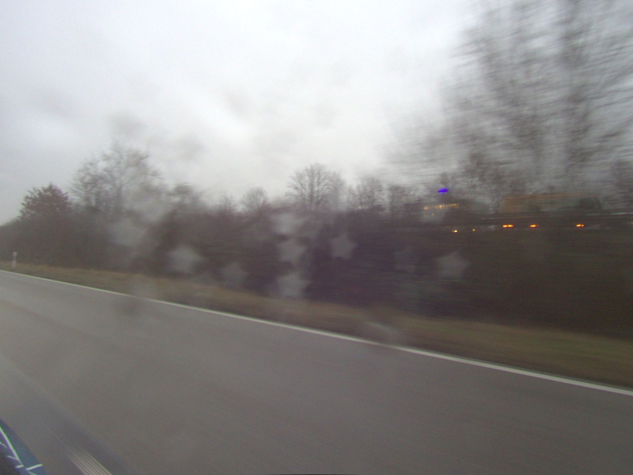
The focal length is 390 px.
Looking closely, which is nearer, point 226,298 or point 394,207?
point 226,298

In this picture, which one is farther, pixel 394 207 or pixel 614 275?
pixel 394 207

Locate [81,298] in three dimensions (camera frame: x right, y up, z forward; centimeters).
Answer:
(-662, -166, 1109)

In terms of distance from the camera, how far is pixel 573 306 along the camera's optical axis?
26.6ft

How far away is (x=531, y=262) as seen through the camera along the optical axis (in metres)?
9.12

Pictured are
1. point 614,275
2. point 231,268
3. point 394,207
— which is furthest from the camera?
point 231,268

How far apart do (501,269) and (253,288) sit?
8718 millimetres

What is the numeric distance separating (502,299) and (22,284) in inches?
649

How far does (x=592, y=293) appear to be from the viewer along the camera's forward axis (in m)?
7.99

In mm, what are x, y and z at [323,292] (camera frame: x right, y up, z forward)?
(208, -1733, 12750)

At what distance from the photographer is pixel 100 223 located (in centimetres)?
2632

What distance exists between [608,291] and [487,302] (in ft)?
7.78

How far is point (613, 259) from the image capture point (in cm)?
821

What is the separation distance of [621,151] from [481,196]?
10.3 ft

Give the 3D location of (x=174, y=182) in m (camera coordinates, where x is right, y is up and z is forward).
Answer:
(-9.62, 3.59, 26.61)

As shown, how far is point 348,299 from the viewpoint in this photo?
12.8 meters

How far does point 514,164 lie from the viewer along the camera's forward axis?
10.3 metres

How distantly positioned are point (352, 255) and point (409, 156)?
4322 mm

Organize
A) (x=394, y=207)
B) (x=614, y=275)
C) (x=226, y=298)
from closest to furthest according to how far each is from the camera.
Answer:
(x=614, y=275), (x=226, y=298), (x=394, y=207)

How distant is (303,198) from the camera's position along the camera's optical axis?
19183 mm

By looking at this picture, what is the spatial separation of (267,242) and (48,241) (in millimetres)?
29074

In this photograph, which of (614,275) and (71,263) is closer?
(614,275)

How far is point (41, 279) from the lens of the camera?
17.1 m
